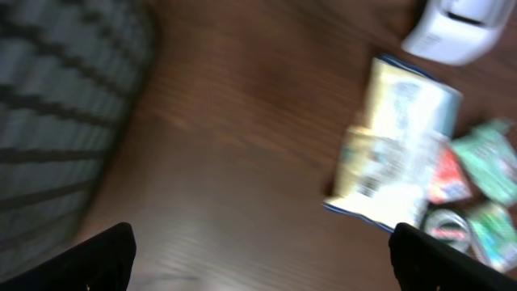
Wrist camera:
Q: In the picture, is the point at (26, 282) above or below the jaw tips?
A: The point at (26, 282) appears below the jaw tips in the picture.
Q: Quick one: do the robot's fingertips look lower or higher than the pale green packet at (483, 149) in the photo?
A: In the photo, the robot's fingertips appear lower than the pale green packet at (483, 149).
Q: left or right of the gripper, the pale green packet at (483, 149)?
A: Right, I think.
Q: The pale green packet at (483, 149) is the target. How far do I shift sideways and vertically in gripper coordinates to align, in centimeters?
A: Go 29.1 centimeters to the right and 8.1 centimeters down.
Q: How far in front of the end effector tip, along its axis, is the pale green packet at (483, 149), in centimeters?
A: The pale green packet at (483, 149): 23.2 centimeters.
